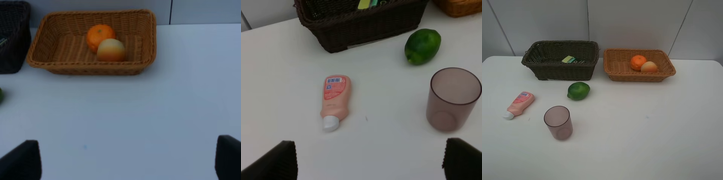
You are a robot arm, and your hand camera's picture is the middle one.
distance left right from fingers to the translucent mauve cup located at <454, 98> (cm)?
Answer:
Close to 15.9 cm to the right.
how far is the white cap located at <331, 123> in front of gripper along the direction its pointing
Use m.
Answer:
0.224 m more.
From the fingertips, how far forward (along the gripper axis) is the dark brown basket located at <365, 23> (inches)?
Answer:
That'd be 15.4 in.
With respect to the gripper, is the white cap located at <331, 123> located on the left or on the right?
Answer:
My answer: left.
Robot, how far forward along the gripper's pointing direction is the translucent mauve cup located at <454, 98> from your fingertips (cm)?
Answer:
Close to 20.9 cm.
